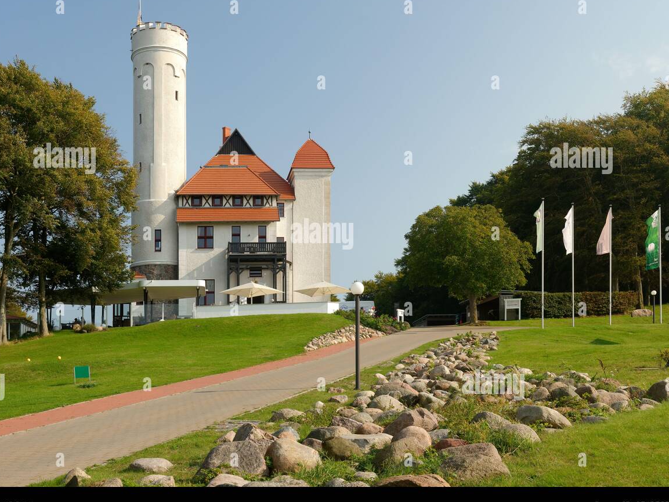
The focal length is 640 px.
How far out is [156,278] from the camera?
182 ft

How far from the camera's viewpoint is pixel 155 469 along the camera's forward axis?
8103 millimetres

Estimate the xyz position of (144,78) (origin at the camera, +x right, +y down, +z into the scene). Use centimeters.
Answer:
(-1663, -1510, 5611)

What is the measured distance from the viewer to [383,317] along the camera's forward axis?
44.9 meters

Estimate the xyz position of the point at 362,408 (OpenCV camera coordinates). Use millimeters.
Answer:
(552, 3069, 12475)

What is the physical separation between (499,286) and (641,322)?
9519 millimetres

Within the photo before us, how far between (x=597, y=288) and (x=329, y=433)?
52239mm

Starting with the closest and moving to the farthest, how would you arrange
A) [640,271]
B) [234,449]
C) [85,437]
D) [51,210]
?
[234,449] < [85,437] < [51,210] < [640,271]

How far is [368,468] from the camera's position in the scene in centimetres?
784

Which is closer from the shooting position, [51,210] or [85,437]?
[85,437]

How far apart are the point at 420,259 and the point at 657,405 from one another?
38.9m

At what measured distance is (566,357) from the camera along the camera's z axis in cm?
2126

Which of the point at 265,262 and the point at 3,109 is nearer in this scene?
the point at 3,109

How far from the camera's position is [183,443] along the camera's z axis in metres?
10.1

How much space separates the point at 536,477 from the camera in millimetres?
7023

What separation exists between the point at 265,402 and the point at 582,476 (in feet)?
30.0

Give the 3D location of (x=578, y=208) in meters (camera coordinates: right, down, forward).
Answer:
(21.71, -3.82, 57.84)

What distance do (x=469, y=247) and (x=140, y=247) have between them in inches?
1116

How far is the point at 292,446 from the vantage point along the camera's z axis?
8.02m

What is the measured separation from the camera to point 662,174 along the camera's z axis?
55284mm

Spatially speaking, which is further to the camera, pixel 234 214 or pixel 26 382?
pixel 234 214

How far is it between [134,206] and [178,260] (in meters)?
7.54

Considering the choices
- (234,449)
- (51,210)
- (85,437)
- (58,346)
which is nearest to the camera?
(234,449)
